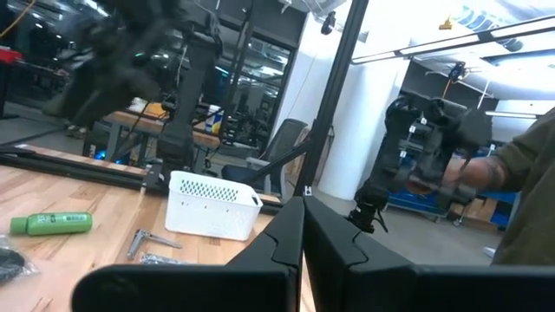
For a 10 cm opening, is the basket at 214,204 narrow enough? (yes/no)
No.

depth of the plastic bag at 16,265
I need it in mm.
Maybe 350 mm.

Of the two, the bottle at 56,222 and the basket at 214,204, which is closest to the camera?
That would be the bottle.

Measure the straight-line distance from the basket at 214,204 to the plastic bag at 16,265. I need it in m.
That's roughly 0.293 m.

